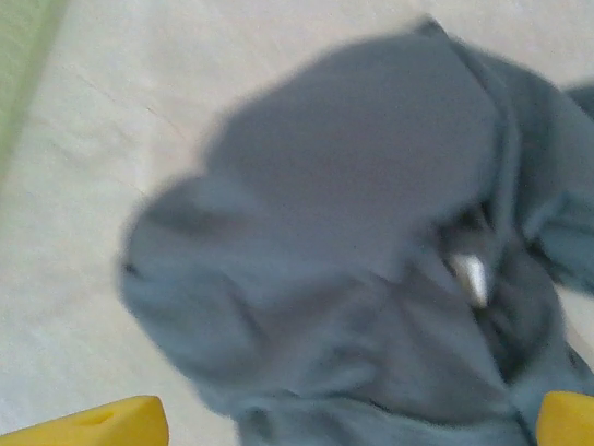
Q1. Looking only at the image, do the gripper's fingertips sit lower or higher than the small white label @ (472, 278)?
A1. lower

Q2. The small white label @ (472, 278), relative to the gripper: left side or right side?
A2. right

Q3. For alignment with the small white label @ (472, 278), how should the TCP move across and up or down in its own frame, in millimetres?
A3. right by 60 mm / down by 29 mm

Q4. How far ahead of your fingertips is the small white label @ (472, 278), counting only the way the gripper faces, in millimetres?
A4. 114 mm

